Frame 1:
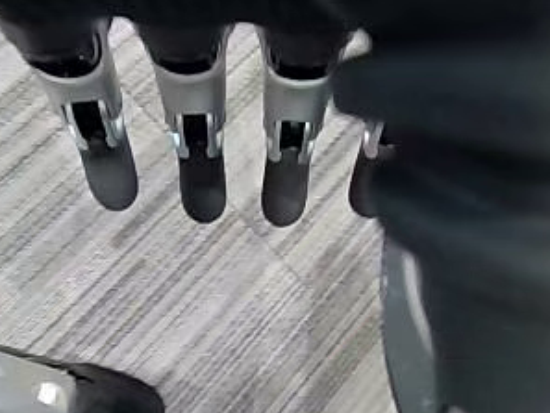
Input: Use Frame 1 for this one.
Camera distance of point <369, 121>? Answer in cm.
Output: Estimated at 6.6 centimeters.
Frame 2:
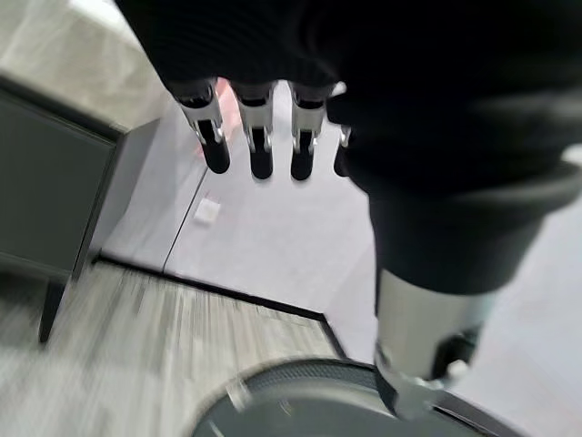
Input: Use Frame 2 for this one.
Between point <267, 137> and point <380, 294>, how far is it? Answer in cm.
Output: That's roughly 12.8 centimeters.
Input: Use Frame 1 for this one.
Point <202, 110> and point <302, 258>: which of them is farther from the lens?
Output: I'd go with point <302, 258>.
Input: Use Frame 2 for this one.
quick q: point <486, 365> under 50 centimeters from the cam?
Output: no
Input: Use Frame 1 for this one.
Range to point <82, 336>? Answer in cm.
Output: Approximately 53.5 centimeters.
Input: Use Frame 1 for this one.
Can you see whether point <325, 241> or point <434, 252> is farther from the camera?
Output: Point <325, 241> is more distant.
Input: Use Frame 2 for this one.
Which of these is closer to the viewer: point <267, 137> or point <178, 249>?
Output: point <267, 137>
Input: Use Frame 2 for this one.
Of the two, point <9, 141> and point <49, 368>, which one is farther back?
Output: I'd go with point <49, 368>.
